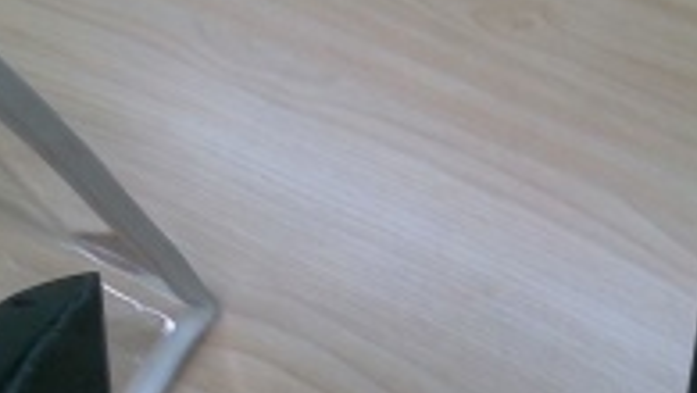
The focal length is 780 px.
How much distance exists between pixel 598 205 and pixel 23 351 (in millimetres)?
258

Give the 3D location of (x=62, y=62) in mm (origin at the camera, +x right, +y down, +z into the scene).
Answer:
(-133, -62, 364)

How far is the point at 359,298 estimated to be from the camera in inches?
11.31

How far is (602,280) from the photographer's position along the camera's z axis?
0.928 feet

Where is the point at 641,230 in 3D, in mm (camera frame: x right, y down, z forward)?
(109, 13, 292)

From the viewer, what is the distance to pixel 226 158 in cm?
32.6

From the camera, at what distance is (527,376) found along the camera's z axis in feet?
0.873

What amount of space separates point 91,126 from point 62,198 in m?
0.037

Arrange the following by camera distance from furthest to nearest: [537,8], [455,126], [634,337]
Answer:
[537,8]
[455,126]
[634,337]

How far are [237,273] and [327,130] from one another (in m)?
0.073

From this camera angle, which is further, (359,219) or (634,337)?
(359,219)

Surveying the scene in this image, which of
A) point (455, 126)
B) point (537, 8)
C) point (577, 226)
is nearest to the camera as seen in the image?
point (577, 226)

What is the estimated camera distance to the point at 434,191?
1.012 ft

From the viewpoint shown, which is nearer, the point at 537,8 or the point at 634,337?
the point at 634,337

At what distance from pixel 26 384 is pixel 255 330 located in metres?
0.215

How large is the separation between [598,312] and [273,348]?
117 millimetres

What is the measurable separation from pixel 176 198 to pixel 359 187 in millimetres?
75

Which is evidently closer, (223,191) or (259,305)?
(259,305)

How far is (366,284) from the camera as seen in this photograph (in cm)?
29.0

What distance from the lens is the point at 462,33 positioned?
34.9 cm

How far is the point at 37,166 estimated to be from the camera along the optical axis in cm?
33.3

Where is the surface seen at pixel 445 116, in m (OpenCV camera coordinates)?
(0.040, -0.033, 0.327)

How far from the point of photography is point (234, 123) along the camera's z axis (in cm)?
33.5
